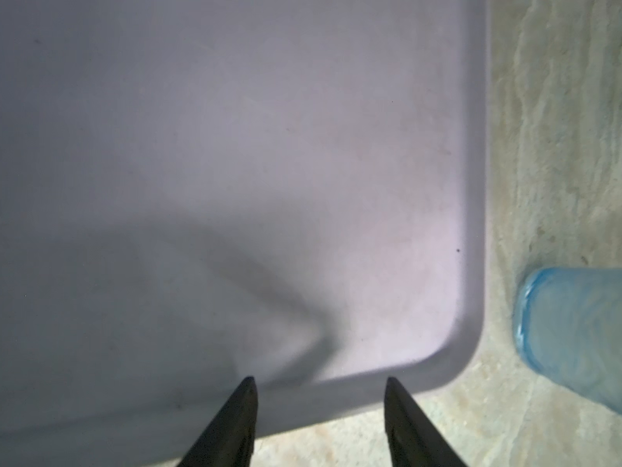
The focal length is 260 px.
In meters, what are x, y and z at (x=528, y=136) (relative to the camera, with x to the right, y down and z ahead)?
(0.139, -0.057, 0.163)

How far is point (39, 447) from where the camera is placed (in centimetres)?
8.4

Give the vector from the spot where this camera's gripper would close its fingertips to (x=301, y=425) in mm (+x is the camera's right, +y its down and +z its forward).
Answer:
(-6, 22, 15)

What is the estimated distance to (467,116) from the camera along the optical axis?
0.142 meters

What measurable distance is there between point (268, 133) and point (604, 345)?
179 millimetres

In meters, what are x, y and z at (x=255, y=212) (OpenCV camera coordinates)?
(-0.022, -0.007, 0.105)

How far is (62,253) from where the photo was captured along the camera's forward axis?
86 mm

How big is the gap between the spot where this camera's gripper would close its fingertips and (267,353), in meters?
0.025

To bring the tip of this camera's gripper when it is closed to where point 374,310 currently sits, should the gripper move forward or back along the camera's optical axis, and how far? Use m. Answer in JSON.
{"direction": "forward", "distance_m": 0.028}

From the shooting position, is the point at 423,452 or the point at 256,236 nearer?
the point at 423,452

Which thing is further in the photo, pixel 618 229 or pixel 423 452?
pixel 618 229

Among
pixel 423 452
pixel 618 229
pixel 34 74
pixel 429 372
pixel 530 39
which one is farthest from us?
pixel 618 229

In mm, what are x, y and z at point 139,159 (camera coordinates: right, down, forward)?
(-59, -24, 94)

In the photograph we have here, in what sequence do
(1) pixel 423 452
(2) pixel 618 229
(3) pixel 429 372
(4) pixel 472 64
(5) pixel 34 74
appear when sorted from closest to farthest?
(1) pixel 423 452, (5) pixel 34 74, (3) pixel 429 372, (4) pixel 472 64, (2) pixel 618 229

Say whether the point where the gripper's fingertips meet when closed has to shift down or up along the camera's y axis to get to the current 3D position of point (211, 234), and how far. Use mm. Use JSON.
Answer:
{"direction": "up", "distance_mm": 53}

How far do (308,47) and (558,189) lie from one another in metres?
0.184

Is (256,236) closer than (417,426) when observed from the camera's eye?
No

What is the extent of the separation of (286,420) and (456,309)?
9.8 cm

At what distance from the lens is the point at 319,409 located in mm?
110

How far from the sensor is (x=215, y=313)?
0.100m

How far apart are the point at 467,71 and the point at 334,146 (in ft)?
0.306

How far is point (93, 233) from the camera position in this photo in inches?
3.51

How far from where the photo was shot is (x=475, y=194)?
14.3 centimetres

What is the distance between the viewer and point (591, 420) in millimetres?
179

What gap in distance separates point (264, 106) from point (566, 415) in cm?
26.3

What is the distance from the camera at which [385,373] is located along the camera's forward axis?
0.394ft
